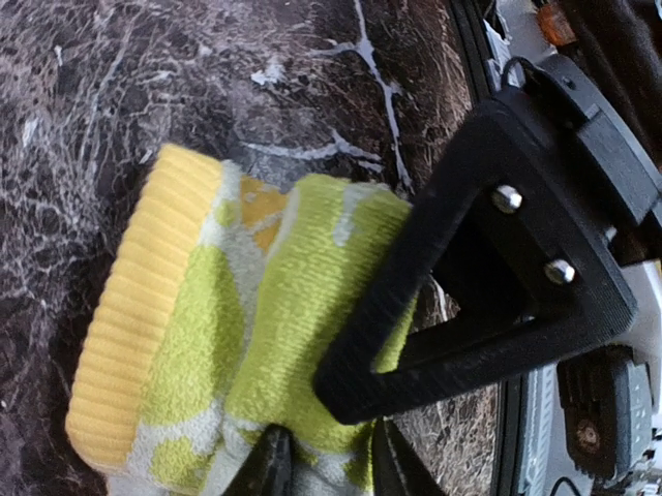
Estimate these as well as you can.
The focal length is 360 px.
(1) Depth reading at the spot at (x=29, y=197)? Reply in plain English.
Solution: It's about 7.7 cm away.
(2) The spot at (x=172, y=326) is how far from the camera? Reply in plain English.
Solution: 8.3 cm from the camera.
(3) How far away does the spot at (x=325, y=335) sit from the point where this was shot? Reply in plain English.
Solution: Around 8.2 cm.
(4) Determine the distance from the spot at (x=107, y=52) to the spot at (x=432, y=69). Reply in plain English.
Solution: roughly 19.8 cm
